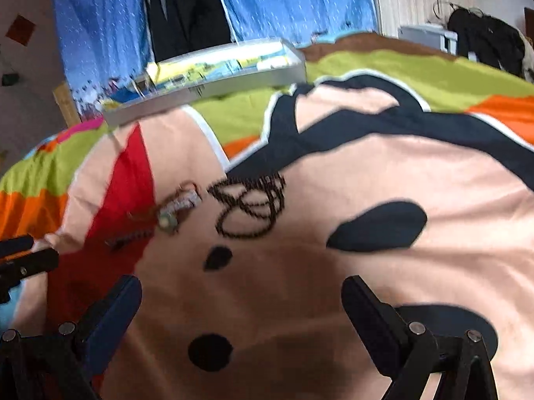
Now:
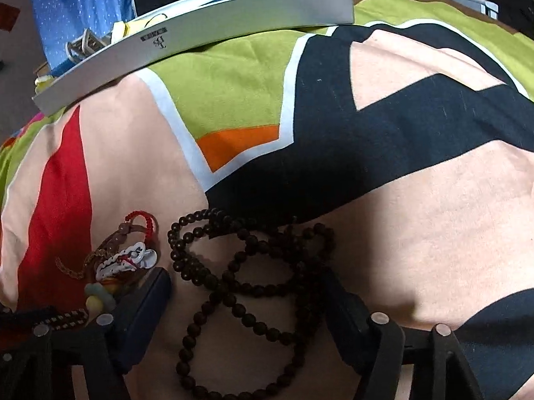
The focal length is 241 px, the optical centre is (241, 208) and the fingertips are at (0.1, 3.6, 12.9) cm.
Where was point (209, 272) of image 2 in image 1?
[230, 197]
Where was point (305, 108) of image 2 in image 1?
[274, 130]
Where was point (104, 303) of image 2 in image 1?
[170, 223]
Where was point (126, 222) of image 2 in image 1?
[180, 188]
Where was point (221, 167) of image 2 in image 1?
[233, 158]
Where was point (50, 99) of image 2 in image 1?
[118, 117]
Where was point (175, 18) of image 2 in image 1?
[210, 82]
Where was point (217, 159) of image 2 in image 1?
[231, 155]
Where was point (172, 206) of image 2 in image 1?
[207, 179]
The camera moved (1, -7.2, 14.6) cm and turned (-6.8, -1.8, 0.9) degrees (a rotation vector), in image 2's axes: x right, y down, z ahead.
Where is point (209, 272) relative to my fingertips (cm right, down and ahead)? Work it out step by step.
Match in image 1: (230, 197)
Lens distortion: small
With the camera's turn undone = (230, 197) rotated by (6.8, 1.8, -0.9) degrees = (237, 168)
Shift in y = 168 − 272 = -104 px
Pixels from centre = 168 − 208 = -40 px
Depth = (focal length × move down − pixels from centre × move ahead) / shift = (241 × (-7.2) − (-40) × 14.6) / (-104) = (-1735.2 − (-584)) / (-104) = -1151.2 / (-104) = 11.1 cm
Right of the camera = (x − centre x) × depth / focal length = (209 − 241) × 11.1 / 241 = -1.5 cm
Down from the camera = (y − centre y) × depth / focal length = (272 − 208) × 11.1 / 241 = 2.9 cm
Offset = (right, down, depth) − fingertips = (-1.5, 2.9, 11.1) − (0.1, 3.6, 12.9) = (-1.6, -0.7, -1.8) cm
Between the fingers? maybe
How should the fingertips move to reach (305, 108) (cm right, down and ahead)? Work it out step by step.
Match in image 1: (274, 130)
Lens distortion: too large to triangulate
Estimated depth ≈ 12.1 cm
Right of the camera ≈ 3.5 cm
Down from the camera ≈ -5.6 cm
Offset = (right, down, depth) − fingertips = (3.5, -5.6, 12.1) − (0.1, 3.6, 12.9) = (3.4, -9.2, -0.8) cm
Between the fingers? no
